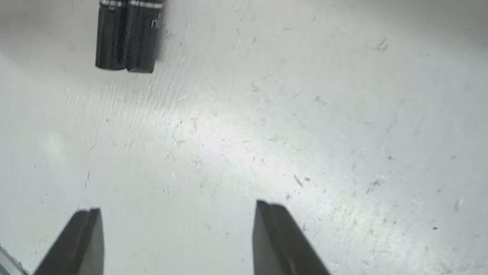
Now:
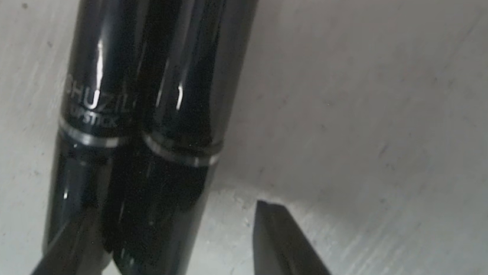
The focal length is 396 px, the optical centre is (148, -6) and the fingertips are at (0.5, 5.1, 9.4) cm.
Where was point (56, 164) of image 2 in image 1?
[99, 16]
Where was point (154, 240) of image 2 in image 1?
[139, 43]
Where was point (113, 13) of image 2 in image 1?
out of view
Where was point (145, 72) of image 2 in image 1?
out of view
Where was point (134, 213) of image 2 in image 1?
[129, 34]
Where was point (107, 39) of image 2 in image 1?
out of view
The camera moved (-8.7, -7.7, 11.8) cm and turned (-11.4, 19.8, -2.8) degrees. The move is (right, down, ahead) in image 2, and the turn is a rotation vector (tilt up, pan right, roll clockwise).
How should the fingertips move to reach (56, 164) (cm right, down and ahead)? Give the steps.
Match in image 1: (99, 16)
Lens distortion: small
With the camera's turn undone = (99, 16) rotated by (11.4, -19.8, 2.8) degrees = (-53, -72)
Disparity in y = -72 − 164 = -236 px
Pixels from centre = -72 − (-6) = -66 px
Depth = (focal length × move down − pixels from centre × move ahead) / disparity = (396 × (-7.7) − (-66) × 11.8) / (-236) = (-3049.2 − (-778.8)) / (-236) = -2270.4 / (-236) = 9.6 cm
Right of the camera ≈ -2.2 cm
Down from the camera ≈ 3.8 cm
From the fingertips = (right, down, depth) − fingertips = (-2.2, 3.8, 9.6) − (0.5, 5.1, 9.4) = (-2.7, -1.3, 0.2) cm
Between the fingers? maybe
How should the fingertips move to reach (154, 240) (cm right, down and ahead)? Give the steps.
Match in image 1: (139, 43)
Lens distortion: small
With the camera's turn undone = (139, 43) rotated by (11.4, -19.8, 2.8) degrees = (-5, -40)
Disparity in y = -40 − 240 = -280 px
Pixels from centre = -40 − (-6) = -34 px
Depth = (focal length × move down − pixels from centre × move ahead) / disparity = (396 × (-7.7) − (-34) × 11.8) / (-280) = (-3049.2 − (-401.2)) / (-280) = -2648 / (-280) = 9.5 cm
Right of the camera ≈ 0.1 cm
Down from the camera ≈ 5.5 cm
From the fingertips = (right, down, depth) − fingertips = (0.1, 5.5, 9.5) − (0.5, 5.1, 9.4) = (-0.4, 0.4, 0.1) cm
Between the fingers? yes
